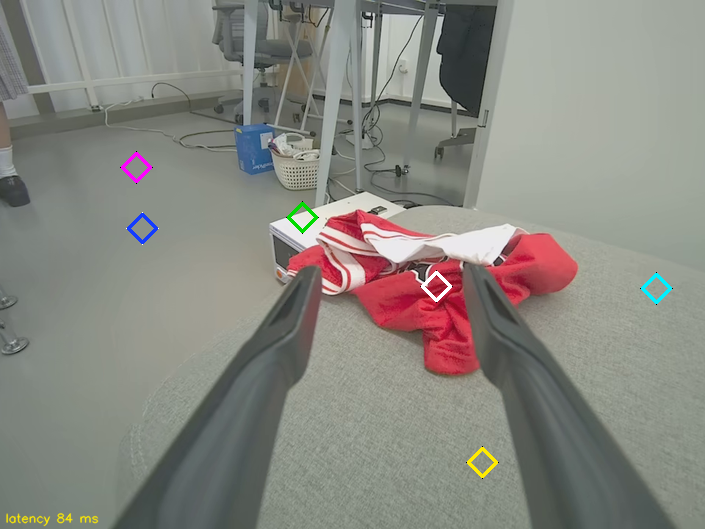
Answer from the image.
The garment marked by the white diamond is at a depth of 28.5 centimetres.
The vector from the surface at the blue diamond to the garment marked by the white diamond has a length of 125.6 centimetres.
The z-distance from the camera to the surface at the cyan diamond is 34.6 centimetres.
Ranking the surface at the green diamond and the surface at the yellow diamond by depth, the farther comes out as the surface at the green diamond.
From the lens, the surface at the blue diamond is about 125.8 centimetres away.
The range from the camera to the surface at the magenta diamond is 175.4 centimetres.
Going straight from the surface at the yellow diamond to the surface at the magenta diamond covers 198.6 centimetres.
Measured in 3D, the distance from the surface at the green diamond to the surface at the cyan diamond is 74.6 centimetres.
